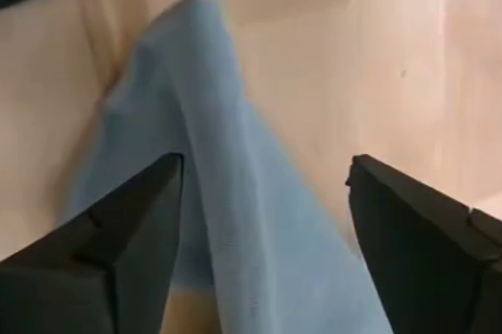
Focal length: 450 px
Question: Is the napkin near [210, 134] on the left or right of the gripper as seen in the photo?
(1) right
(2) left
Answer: (2)

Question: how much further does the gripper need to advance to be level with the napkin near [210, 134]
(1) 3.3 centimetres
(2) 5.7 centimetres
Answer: (2)

